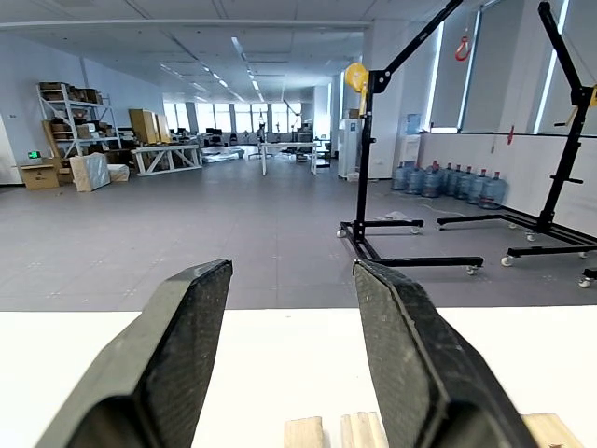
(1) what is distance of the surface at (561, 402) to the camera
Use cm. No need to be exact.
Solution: 30
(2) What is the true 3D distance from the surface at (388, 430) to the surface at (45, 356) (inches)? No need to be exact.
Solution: 19
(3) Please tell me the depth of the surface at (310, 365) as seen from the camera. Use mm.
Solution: 358
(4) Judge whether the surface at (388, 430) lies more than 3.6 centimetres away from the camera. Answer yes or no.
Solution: yes
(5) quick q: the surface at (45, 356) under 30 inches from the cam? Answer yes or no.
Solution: yes
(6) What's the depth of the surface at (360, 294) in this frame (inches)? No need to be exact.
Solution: 4
